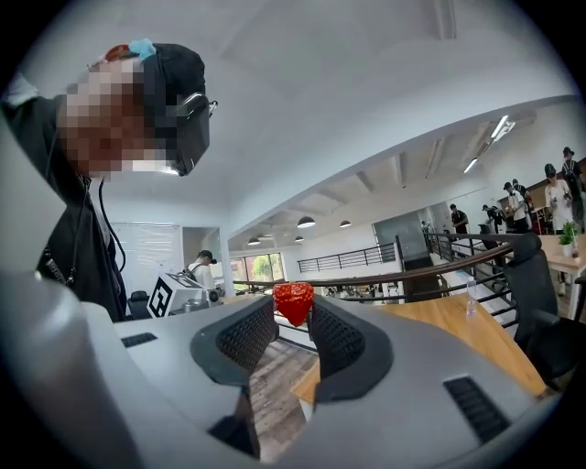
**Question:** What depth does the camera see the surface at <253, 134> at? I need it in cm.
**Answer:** 205.9 cm

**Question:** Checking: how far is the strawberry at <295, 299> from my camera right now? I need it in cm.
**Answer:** 10.7 cm

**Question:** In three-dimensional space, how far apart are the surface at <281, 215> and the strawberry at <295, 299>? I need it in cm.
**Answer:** 562.6 cm

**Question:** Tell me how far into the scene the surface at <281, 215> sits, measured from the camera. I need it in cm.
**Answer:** 566.3 cm

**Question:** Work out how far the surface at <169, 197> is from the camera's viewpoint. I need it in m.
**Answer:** 2.164 m

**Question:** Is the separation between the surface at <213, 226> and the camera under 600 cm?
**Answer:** Yes

